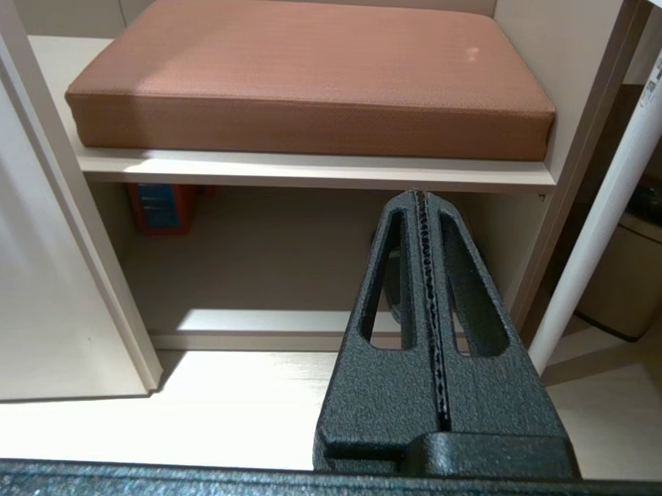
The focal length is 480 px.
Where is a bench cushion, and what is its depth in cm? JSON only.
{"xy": [244, 75], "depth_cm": 68.0}
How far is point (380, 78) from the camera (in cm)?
70.0
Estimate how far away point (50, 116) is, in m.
0.530
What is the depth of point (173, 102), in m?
0.644
